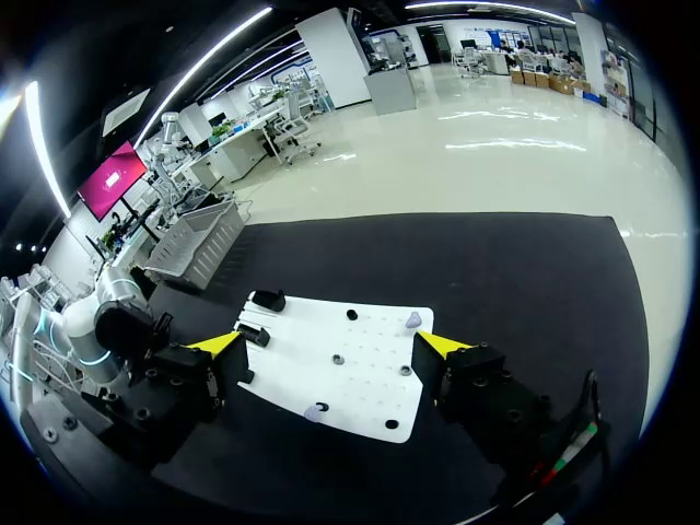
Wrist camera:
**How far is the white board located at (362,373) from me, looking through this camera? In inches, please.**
9.2

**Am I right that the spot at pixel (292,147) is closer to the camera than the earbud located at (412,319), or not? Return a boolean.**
False

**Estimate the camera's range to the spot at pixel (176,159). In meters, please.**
2.343

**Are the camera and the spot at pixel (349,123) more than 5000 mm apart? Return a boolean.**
False

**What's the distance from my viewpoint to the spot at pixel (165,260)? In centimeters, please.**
61.7

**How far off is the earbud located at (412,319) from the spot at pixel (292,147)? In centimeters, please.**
361.2

